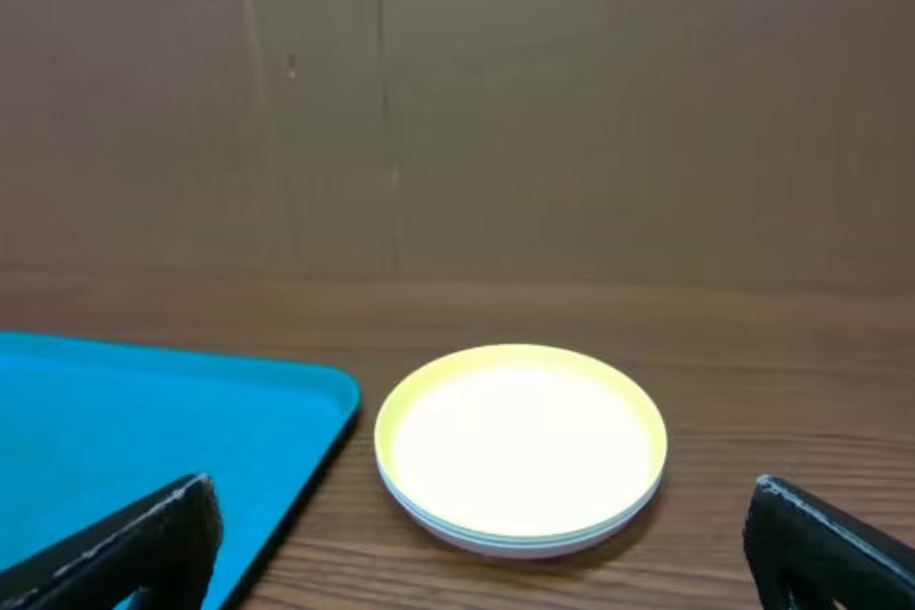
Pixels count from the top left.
how far is the turquoise tray at (83, 421) off the gripper centerline, left or right?
Left 300 mm.
What's the approach distance from the fingertips to the turquoise tray at (83, 421)?
262 mm.
